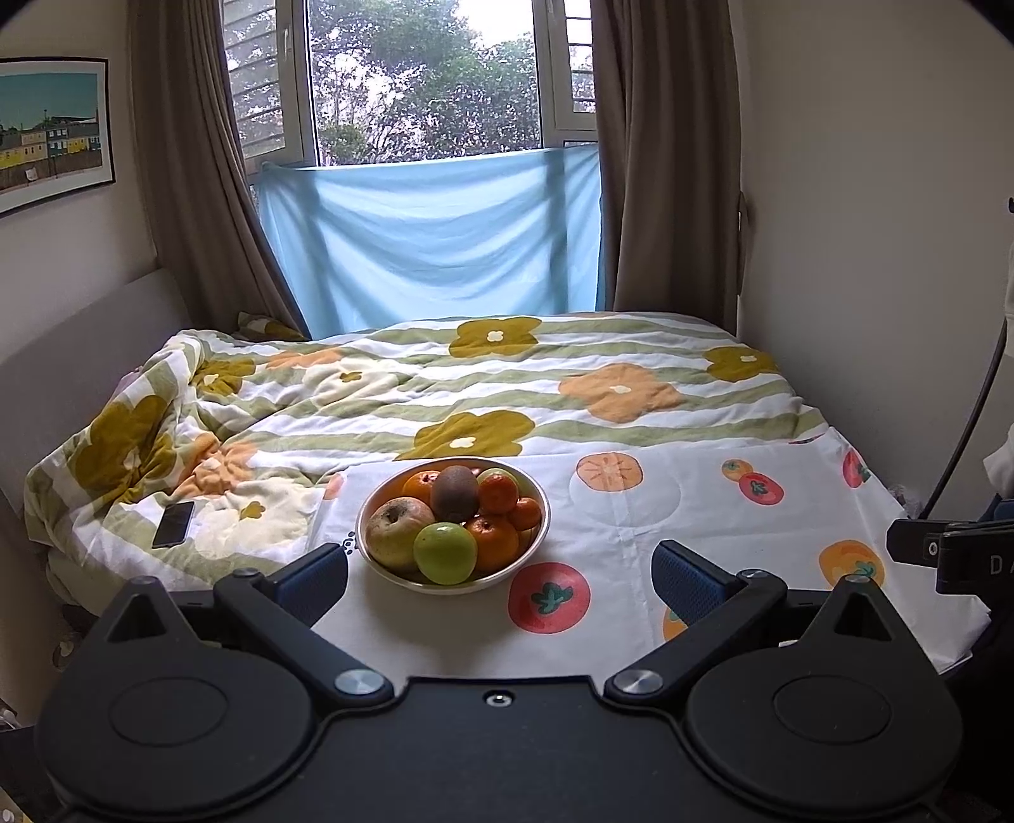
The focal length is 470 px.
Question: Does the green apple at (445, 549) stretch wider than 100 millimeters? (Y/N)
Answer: N

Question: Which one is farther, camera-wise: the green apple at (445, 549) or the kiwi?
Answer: the kiwi

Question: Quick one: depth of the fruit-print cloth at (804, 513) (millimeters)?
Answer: 474 millimeters

